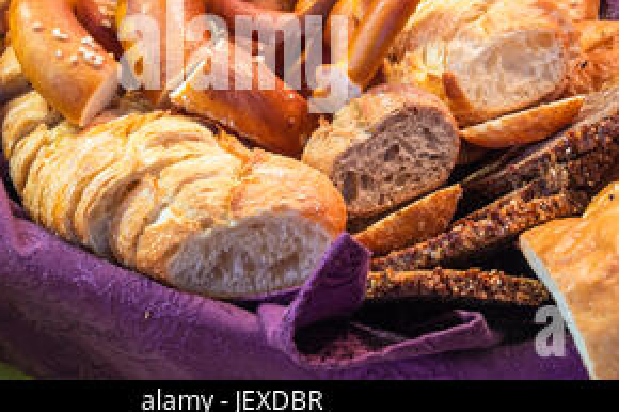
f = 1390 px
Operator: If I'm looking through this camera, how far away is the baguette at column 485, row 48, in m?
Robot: Estimated at 0.724 m.
